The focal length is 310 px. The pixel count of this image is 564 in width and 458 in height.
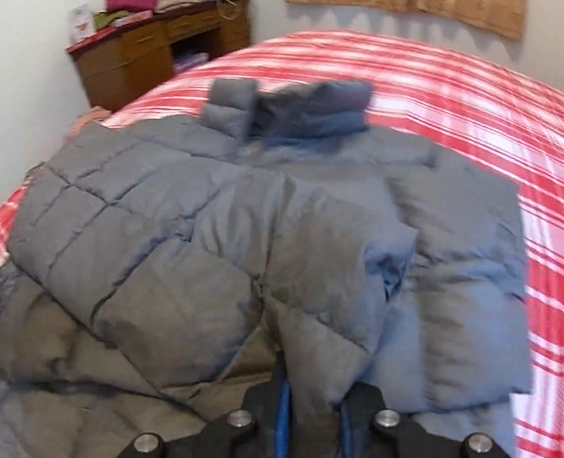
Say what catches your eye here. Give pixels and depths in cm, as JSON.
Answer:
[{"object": "grey puffer jacket", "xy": [229, 252], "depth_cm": 15.8}]

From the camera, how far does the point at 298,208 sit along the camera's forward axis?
0.523 ft

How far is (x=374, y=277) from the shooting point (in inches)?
4.51

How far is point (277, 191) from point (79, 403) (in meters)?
0.17

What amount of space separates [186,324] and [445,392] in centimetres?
12.1

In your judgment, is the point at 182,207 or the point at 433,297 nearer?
the point at 433,297

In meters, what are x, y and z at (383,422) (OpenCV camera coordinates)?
(0.026, 0.050, 0.066)

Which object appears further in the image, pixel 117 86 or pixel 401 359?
pixel 117 86

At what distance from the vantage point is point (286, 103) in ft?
0.92

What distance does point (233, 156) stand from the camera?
28.3 cm

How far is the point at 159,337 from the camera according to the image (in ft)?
0.42

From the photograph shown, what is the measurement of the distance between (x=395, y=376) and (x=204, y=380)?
0.09 m

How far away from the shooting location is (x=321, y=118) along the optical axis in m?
0.28

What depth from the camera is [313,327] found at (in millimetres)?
107

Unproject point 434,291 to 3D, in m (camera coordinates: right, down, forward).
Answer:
(0.080, 0.030, 0.144)

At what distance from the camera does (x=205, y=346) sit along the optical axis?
12.3cm

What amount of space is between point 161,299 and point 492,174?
286 millimetres

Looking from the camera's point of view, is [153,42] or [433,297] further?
[153,42]
